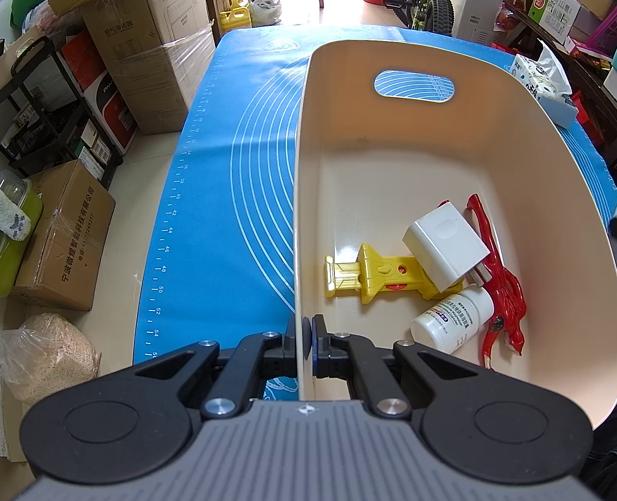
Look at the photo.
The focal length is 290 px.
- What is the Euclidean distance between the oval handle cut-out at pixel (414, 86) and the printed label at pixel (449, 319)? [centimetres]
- 32.3 cm
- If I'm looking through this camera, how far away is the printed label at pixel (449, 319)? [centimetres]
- 18.1 cm
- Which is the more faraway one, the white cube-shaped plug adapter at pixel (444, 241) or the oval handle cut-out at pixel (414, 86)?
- the oval handle cut-out
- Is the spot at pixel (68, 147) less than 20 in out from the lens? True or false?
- false
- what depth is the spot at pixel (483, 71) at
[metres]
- 0.198 m
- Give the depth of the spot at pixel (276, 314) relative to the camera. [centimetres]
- 22.4 cm
